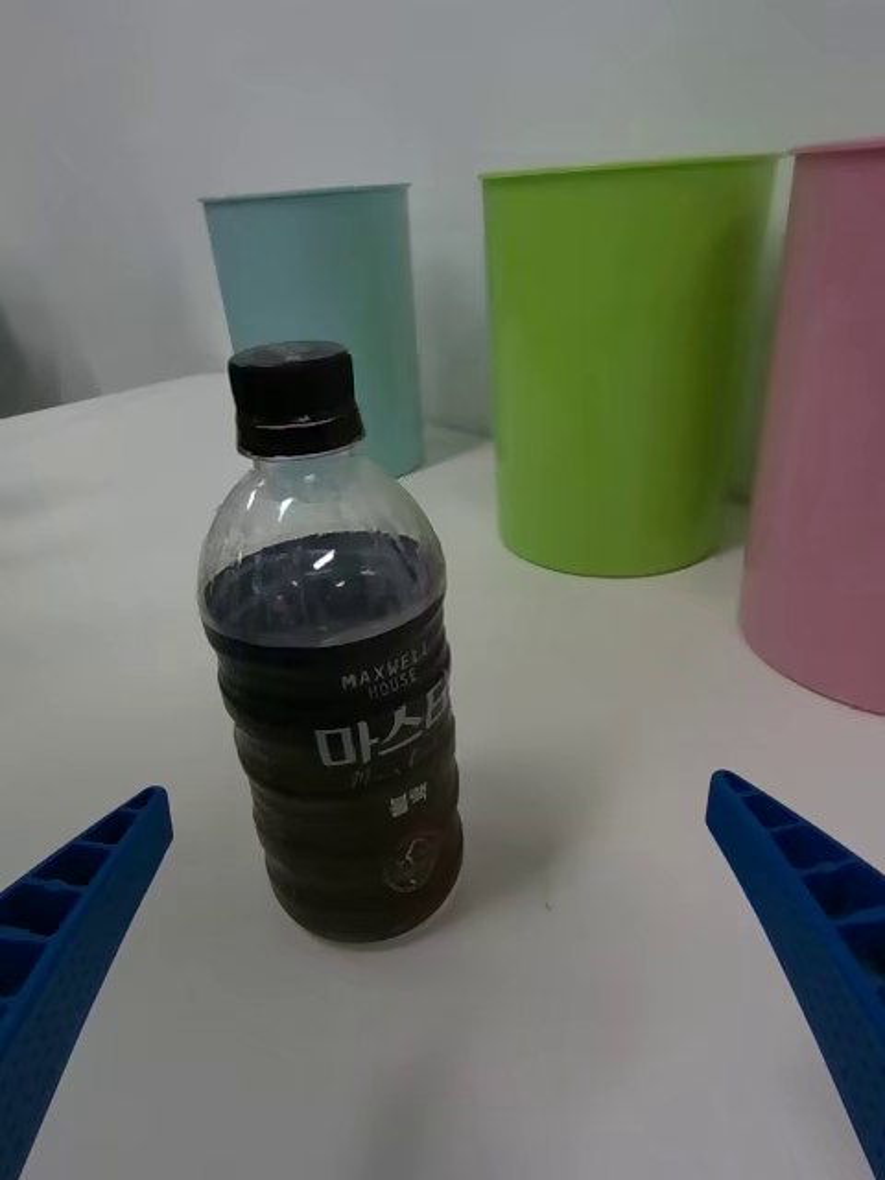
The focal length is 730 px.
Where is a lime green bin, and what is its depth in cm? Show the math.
Location: (622, 360)
Edge pixels: (629, 163), (649, 574)
Apparent size = √((649 - 629)² + (574 - 163)²) = 411 px
True size ≈ 22.1 cm
Depth = focal length × true size / apparent size = 730 × 22.1 / 411 = 39.3 cm
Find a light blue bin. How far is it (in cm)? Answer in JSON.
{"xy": [318, 314], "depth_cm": 53.2}
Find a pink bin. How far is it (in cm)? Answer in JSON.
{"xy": [826, 424], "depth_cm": 29.3}
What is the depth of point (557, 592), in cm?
43.6
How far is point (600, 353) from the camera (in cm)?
38.3
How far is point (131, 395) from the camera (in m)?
0.971
